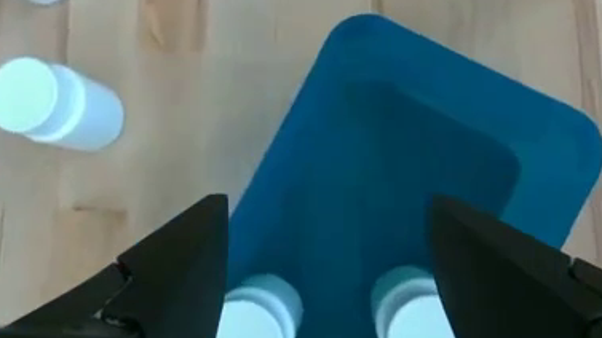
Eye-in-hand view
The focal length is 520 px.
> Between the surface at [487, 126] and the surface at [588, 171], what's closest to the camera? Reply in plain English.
That would be the surface at [588, 171].
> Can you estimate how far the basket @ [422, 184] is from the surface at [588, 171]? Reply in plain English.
Just about 8.6 cm.
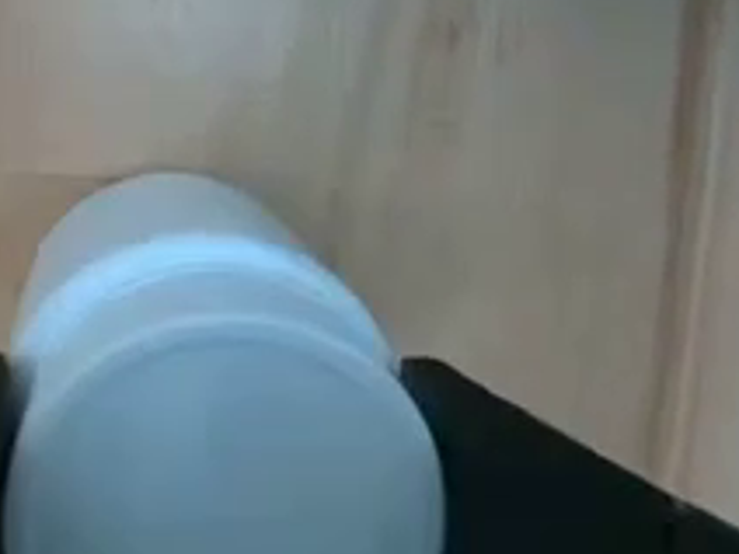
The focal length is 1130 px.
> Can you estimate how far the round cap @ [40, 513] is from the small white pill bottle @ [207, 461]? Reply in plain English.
Just about 1.4 cm.
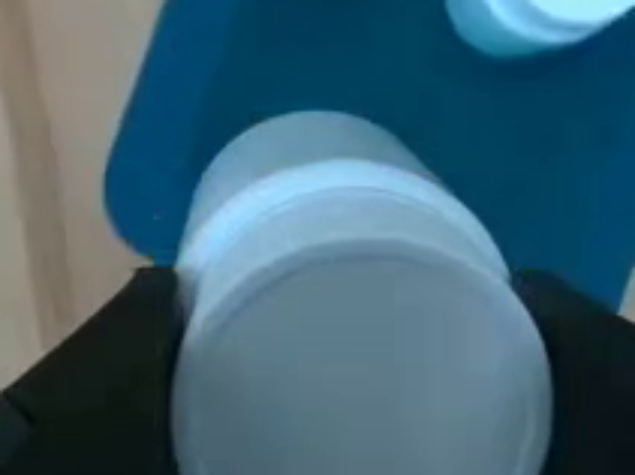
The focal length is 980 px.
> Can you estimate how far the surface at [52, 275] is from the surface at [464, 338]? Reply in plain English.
Just about 24.0 cm.
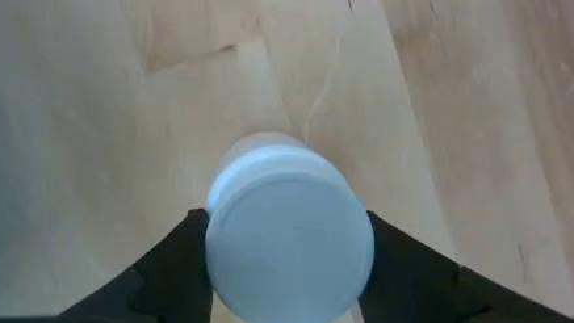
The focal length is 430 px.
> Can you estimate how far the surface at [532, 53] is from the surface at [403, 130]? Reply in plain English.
Just about 6.4 cm.
